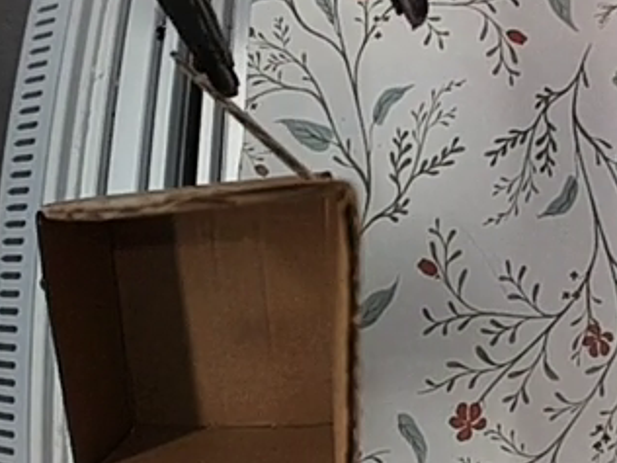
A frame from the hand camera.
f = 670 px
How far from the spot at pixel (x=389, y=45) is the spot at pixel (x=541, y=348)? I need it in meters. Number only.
0.180
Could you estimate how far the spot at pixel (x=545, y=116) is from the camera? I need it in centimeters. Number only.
32.4
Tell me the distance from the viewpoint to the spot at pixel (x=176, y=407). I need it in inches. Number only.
11.2
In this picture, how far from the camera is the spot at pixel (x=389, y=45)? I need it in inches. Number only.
14.0
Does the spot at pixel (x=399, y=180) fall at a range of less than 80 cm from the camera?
Yes.
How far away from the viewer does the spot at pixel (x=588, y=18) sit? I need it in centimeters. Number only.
32.6
